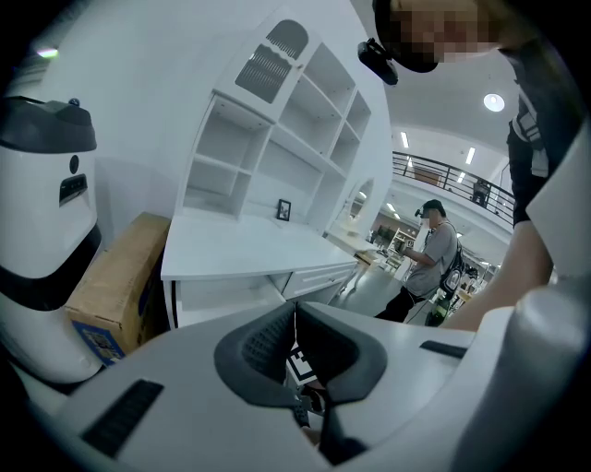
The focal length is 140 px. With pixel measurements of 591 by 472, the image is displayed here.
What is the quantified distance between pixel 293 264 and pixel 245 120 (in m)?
0.717

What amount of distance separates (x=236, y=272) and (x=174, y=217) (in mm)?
390

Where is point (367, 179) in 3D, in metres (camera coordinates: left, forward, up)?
(-0.975, 1.712, 0.756)

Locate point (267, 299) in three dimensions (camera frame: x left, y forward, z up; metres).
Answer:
(0.121, 0.555, -0.277)

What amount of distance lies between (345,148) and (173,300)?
55.98 inches

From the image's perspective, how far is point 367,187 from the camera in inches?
75.61

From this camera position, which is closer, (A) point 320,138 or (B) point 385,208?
(A) point 320,138

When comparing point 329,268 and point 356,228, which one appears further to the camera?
point 356,228

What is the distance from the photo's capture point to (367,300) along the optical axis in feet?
7.076

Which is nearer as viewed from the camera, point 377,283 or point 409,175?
point 377,283

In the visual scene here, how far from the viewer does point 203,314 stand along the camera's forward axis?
0.368 meters

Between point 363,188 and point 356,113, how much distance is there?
1151 millimetres

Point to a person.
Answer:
[434,259]

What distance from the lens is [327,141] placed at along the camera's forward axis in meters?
0.830

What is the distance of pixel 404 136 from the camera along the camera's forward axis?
3.420 m

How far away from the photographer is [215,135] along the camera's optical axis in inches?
23.82

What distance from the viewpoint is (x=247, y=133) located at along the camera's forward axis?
69.4cm

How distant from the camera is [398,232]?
4.764m
